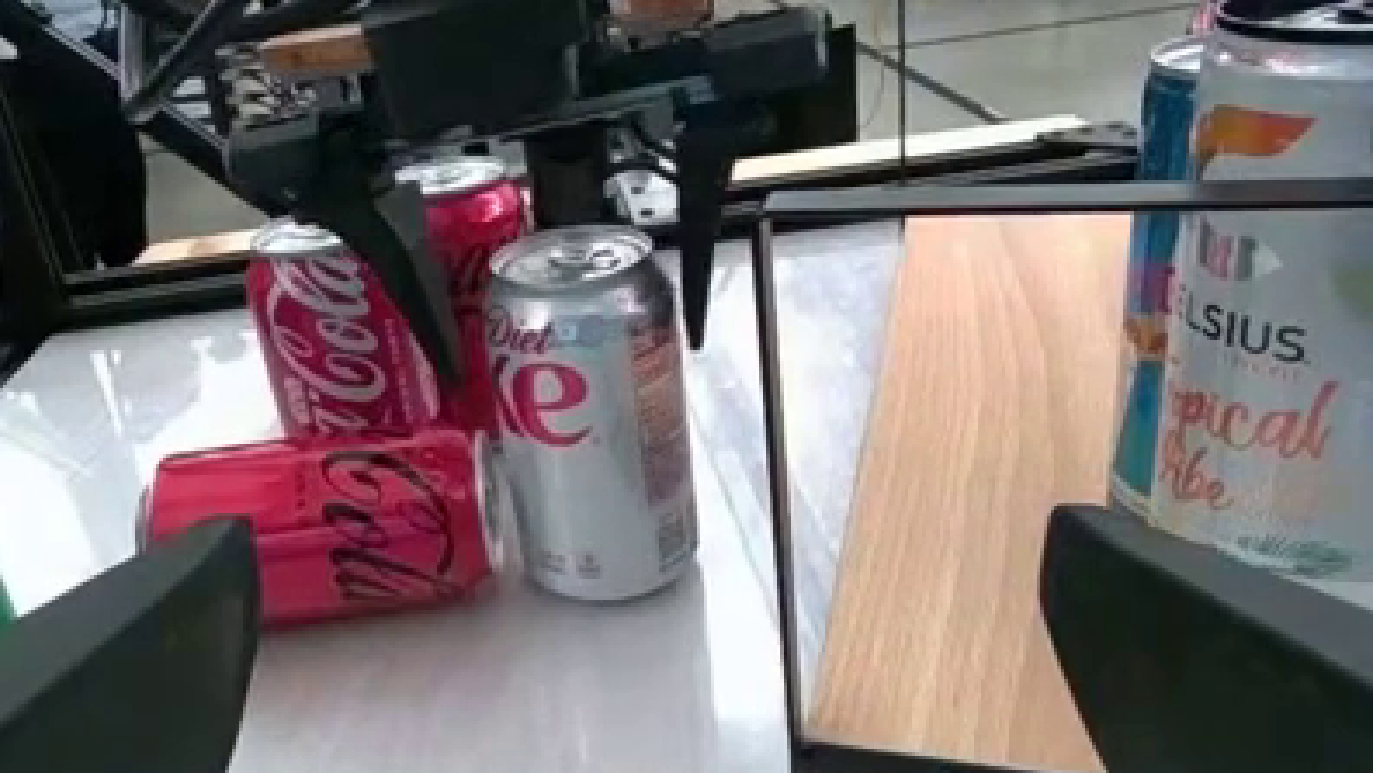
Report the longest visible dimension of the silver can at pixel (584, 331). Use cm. 13.0 centimetres
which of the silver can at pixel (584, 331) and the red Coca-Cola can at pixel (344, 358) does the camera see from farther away The red Coca-Cola can
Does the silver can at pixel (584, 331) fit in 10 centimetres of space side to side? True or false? True
